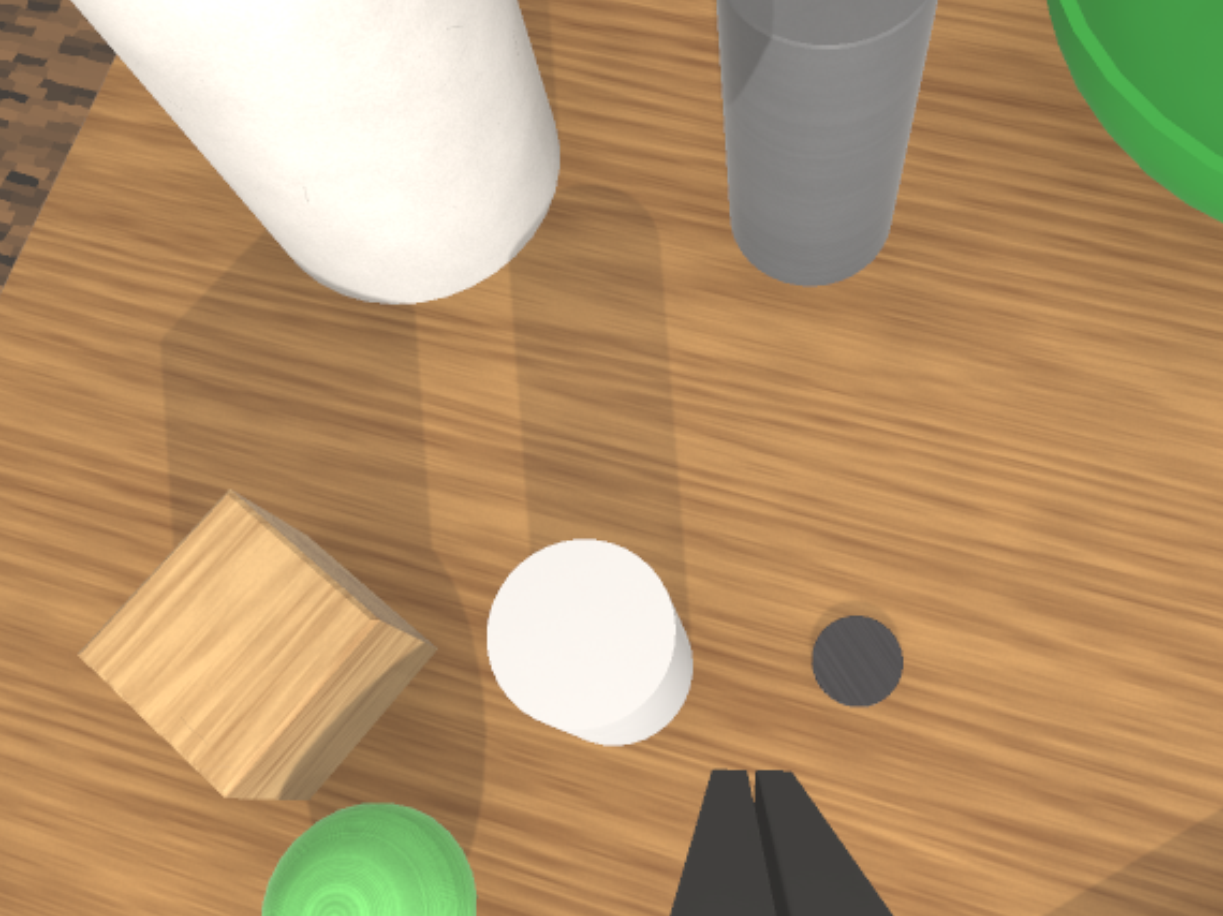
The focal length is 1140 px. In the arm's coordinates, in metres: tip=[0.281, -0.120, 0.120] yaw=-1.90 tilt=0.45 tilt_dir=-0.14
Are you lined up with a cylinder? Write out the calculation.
Cylinder: pixel (591, 642)
Going straight down, the gripper lands at: (758, 801)
Offset right in the picture ≈ -0.029 m
Offset up in the picture ≈ 0.026 m
Picture right, in the arm's axes = (cos(yaw), sin(yaw)) = (cos(-1.90), sin(-1.90)) = (-0.323, -0.946)
Picture up, in the arm's axes = (-sin(yaw), cos(yaw)) = (0.946, -0.323)
Move = offset right × picture right + offset up × picture up = -0.029 × (-0.323, -0.946) + 0.026 × (0.946, -0.323) = (0.034, 0.019) m
Goal = tip + move = (0.281, -0.120) + (0.034, 0.019) = (0.315, -0.101) m
Length of the move = √(0.034² + 0.019²) = 0.039 m
Lined up (within 0.02 m)? 0.039 ≥ 0.02, so no
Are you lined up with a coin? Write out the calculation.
Coin: pixel (857, 661)
Going straight down, the gripper lands at: (758, 801)
Offset right in the picture ≈ 0.021 m
Offset up in the picture ≈ 0.029 m
Picture right, in the arm's axes = (cos(yaw), sin(yaw)) = (cos(-1.90), sin(-1.90)) = (-0.323, -0.946)
Picture up, in the arm's axes = (-sin(yaw), cos(yaw)) = (0.946, -0.323)
Move = offset right × picture right + offset up × picture up = 0.021 × (-0.323, -0.946) + 0.029 × (0.946, -0.323) = (0.021, -0.029) m
Goal = tip + move = (0.281, -0.120) + (0.021, -0.029) = (0.302, -0.149) m
Length of the move = √(0.021² + (-0.029)²) = 0.036 m
Lined up (within 0.02 m)? 0.036 ≥ 0.02, so no
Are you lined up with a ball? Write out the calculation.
Ball: pixel (370, 902)
Going straight down, the gripper lands at: (758, 801)
Offset right in the picture ≈ -0.068 m
Offset up in the picture ≈ -0.019 m
Picture right, in the arm's axes = (cos(yaw), sin(yaw)) = (cos(-1.90), sin(-1.90)) = (-0.323, -0.946)
Picture up, in the arm's axes = (-sin(yaw), cos(yaw)) = (0.946, -0.323)
Move = offset right × picture right + offset up × picture up = -0.068 × (-0.323, -0.946) + (-0.019) × (0.946, -0.323) = (0.004, 0.070) m
Goal = tip + move = (0.281, -0.120) + (0.004, 0.070) = (0.285, -0.050) m
Length of the move = √(0.004² + 0.070²) = 0.070 m
Lined up (within 0.02 m)? 0.070 ≥ 0.02, so no
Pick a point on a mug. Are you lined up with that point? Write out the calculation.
Mug: pixel (346, 104)
Going straight down, the gripper lands at: (758, 801)
Offset right in the picture ≈ -0.073 m
Offset up in the picture ≈ 0.118 m
Picture right, in the arm's axes = (cos(yaw), sin(yaw)) = (cos(-1.90), sin(-1.90)) = (-0.323, -0.946)
Picture up, in the arm's axes = (-sin(yaw), cos(yaw)) = (0.946, -0.323)
Move = offset right × picture right + offset up × picture up = -0.073 × (-0.323, -0.946) + 0.118 × (0.946, -0.323) = (0.135, 0.031) m
Goal = tip + move = (0.281, -0.120) + (0.135, 0.031) = (0.416, -0.089) m
Length of the move = √(0.135² + 0.031²) = 0.139 m
Lined up (within 0.02 m)? 0.139 ≥ 0.02, so no
